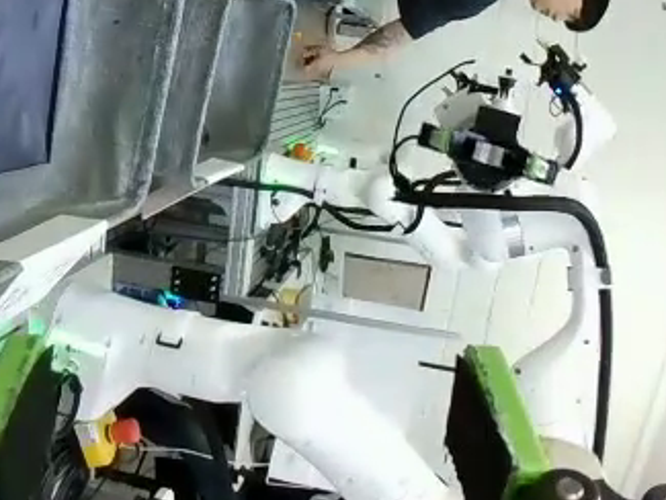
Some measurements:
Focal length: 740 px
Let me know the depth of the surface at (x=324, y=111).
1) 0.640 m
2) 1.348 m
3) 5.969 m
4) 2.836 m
4
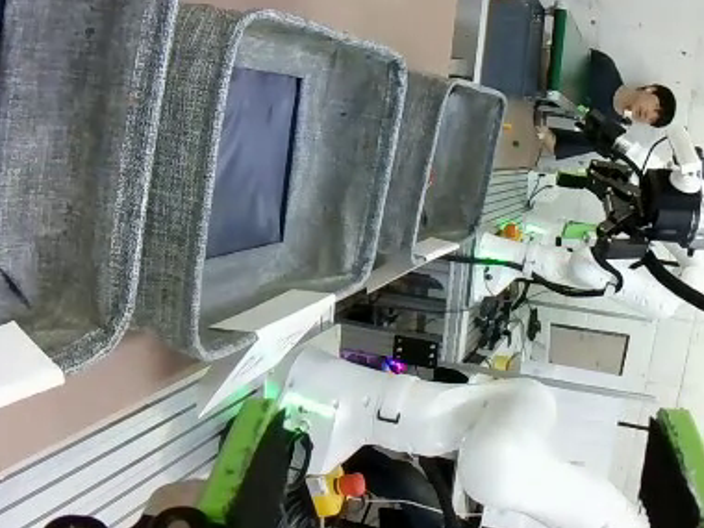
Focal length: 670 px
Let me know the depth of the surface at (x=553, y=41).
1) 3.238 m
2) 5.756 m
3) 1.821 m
3
